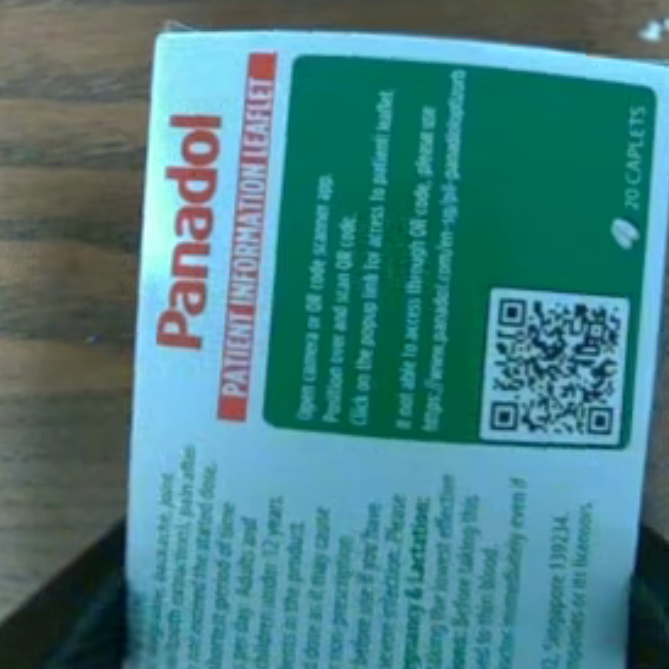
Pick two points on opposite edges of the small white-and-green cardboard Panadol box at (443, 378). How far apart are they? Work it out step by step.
True size ≈ 4.8 cm
Opposite edges: (137, 360), (651, 391)
Size in the image = √((651 − 137)² + (391 − 360)²) = 515 px
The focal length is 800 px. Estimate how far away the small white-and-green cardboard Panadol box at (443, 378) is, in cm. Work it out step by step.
Depth = focal length × true size / size in the image = 800 × 4.8 / 515 = 7.5 cm
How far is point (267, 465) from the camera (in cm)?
7.3
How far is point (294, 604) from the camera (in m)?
0.074
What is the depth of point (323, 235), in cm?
7.2
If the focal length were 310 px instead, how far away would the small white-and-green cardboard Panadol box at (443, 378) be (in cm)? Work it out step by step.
Depth = focal length × true size / size in the image = 310 × 4.8 / 515 = 2.9 cm
